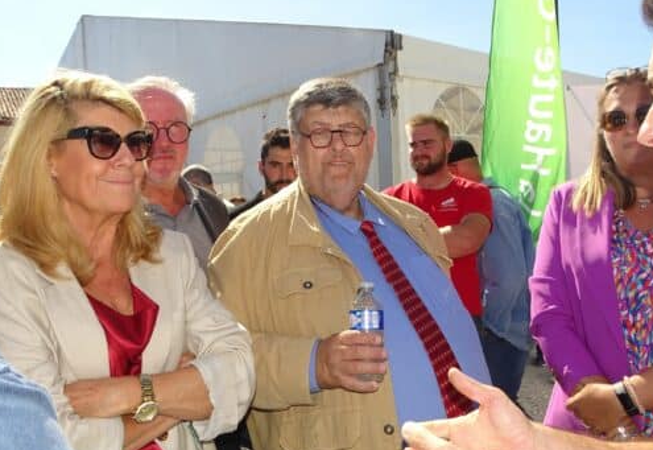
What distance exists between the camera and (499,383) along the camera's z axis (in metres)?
5.23

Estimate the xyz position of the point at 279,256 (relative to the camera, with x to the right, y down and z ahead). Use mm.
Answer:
(-199, 132, 2595)

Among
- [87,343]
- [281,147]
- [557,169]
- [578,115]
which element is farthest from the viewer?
[578,115]

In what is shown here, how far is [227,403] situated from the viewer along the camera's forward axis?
7.11 ft

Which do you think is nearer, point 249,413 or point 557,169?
point 249,413

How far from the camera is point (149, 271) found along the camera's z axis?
2312 millimetres

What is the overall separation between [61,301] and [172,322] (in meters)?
0.39

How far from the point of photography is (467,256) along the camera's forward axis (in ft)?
16.1

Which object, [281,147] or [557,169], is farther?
[557,169]

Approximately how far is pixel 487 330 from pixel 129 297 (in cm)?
370

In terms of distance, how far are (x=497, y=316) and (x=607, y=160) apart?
2.52 metres

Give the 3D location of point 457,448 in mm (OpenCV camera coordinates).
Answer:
(330, 564, 1574)

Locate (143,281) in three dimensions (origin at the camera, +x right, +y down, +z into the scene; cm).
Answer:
(-67, 21, 227)

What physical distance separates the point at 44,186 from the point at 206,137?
46.9ft

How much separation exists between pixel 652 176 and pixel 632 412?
3.34ft

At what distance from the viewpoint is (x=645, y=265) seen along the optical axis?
2.68 metres

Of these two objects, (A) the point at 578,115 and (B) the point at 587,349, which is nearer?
(B) the point at 587,349

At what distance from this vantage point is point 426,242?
2.98 meters

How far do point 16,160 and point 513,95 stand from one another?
5606mm

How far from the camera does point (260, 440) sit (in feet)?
8.70

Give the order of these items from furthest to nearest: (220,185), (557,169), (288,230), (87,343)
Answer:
(220,185) > (557,169) > (288,230) > (87,343)

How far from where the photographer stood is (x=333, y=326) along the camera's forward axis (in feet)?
8.26

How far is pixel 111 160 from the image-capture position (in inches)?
90.4
